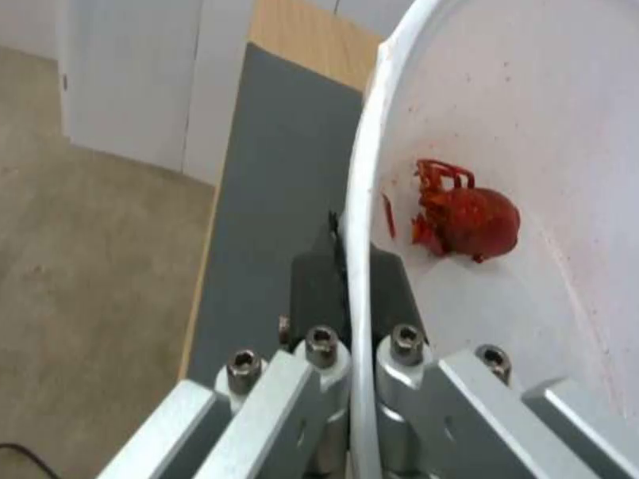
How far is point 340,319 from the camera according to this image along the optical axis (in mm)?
101

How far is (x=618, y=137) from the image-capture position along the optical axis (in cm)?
20.4

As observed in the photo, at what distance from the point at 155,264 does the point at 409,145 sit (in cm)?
118.9

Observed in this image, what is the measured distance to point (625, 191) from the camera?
0.686 feet

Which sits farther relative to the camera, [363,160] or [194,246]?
[194,246]

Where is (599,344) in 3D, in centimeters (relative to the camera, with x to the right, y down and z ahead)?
(15.4, 4.4, 21.6)

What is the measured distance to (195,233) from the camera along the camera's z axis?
53.60 inches

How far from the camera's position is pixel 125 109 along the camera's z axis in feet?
4.39

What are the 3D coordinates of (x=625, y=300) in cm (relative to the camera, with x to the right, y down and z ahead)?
(16.5, 2.5, 21.3)

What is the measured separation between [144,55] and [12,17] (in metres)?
0.66

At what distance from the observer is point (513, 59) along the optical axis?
186 mm

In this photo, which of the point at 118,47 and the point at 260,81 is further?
the point at 118,47

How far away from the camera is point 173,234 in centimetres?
132.4

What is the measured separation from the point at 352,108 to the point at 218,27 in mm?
794

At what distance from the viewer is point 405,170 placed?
195 millimetres

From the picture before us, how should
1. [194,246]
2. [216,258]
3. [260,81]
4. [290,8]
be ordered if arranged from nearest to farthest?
1. [216,258]
2. [260,81]
3. [290,8]
4. [194,246]

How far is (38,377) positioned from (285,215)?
2.868ft

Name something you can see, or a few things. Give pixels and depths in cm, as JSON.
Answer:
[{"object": "red scrap", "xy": [467, 216], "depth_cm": 19.4}]
